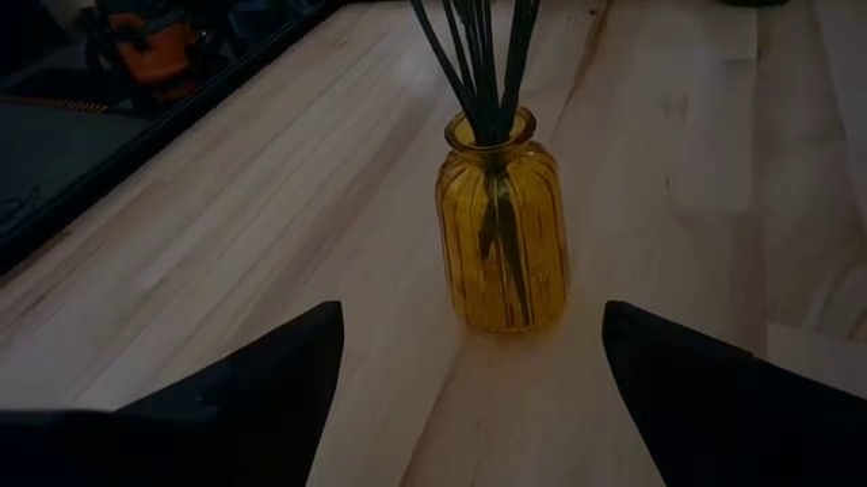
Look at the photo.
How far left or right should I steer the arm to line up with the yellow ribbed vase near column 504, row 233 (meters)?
Right 0.020 m
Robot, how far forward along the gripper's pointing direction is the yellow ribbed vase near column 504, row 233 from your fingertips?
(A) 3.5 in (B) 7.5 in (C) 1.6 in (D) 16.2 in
A
